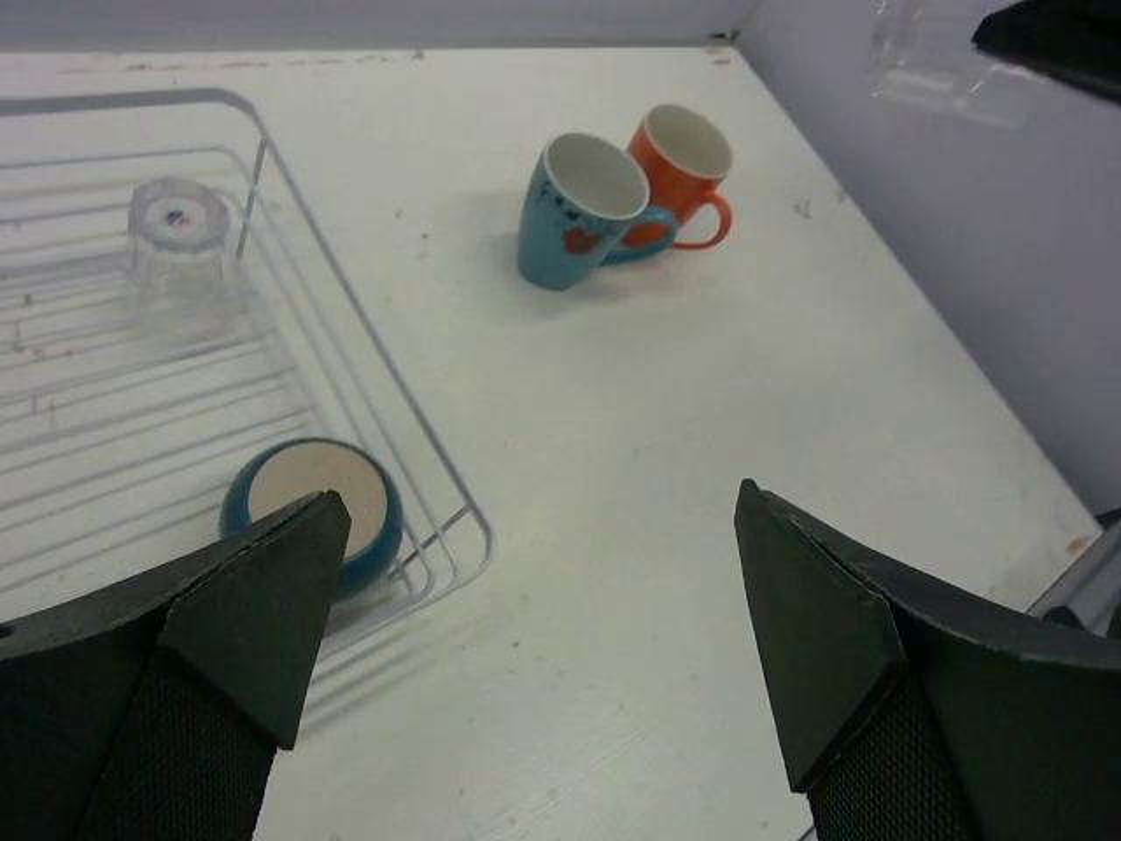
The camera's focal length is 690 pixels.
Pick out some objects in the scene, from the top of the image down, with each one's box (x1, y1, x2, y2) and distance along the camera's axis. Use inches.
- white dish rack: [0, 89, 490, 661], 14.9 in
- orange mug: [624, 105, 732, 251], 22.7 in
- blue mug: [518, 133, 678, 291], 20.3 in
- blue bowl: [219, 438, 403, 601], 12.6 in

